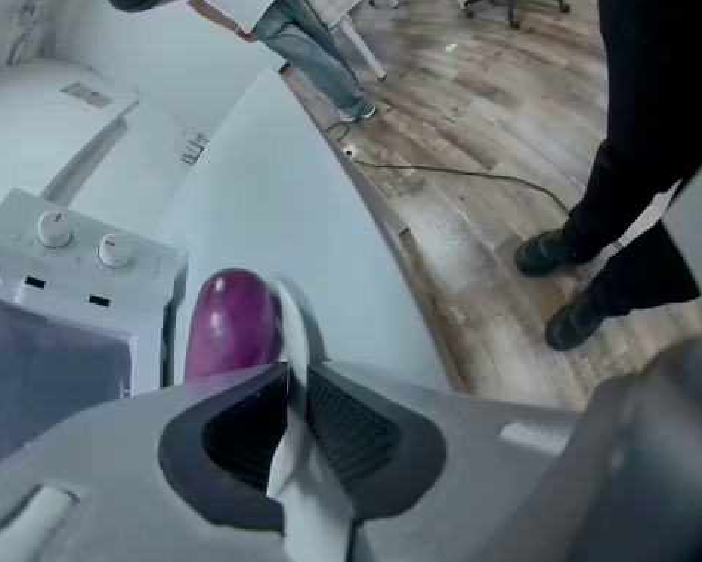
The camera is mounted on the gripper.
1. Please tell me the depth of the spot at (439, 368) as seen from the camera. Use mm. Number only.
89
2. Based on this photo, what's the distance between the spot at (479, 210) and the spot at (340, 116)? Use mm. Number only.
1080
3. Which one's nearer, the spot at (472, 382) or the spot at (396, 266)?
spot at (396, 266)
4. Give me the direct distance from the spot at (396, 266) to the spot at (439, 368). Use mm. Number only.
48
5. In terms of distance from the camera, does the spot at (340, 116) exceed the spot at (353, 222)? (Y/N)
Y.
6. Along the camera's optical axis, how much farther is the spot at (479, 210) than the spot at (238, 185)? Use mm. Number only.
572
